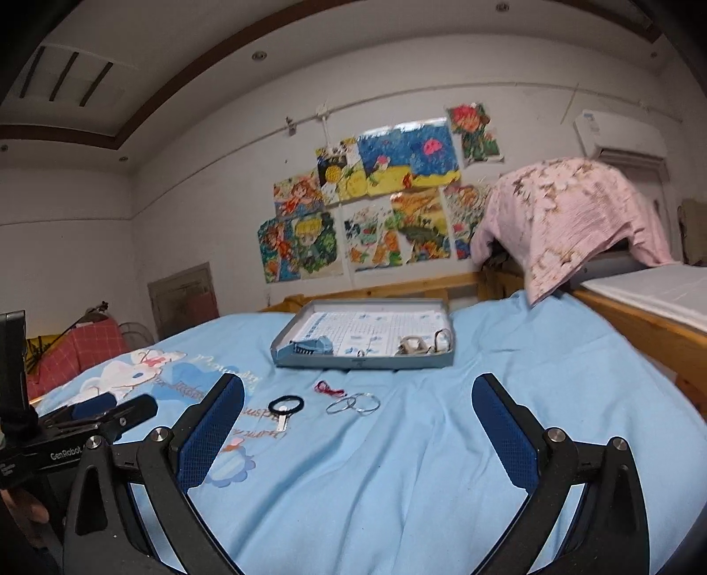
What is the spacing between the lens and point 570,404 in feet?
0.593

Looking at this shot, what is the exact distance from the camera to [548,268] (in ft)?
1.506

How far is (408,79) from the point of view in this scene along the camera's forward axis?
1170 mm

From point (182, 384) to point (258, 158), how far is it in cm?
154.2

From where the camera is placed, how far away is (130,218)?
6.465 feet

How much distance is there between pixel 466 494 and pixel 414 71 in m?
1.792

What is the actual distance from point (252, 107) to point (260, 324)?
1.668 meters

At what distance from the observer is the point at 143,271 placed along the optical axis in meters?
1.998

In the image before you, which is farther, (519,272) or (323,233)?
(323,233)

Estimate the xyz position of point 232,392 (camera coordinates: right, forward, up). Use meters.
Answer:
(-0.047, 0.092, -0.035)

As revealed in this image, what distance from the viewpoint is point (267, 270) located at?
1593 mm

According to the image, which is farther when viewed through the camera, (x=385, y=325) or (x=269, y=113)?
(x=269, y=113)

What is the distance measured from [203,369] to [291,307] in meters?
1.005

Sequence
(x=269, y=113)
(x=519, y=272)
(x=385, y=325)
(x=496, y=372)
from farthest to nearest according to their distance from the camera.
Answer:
1. (x=269, y=113)
2. (x=519, y=272)
3. (x=385, y=325)
4. (x=496, y=372)

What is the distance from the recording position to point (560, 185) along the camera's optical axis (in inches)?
18.98

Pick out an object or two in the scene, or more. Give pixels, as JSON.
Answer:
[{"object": "wooden bed rail", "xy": [376, 292]}]

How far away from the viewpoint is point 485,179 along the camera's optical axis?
3.872 ft

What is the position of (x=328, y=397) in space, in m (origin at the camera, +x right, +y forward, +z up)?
(-0.042, 0.401, -0.153)
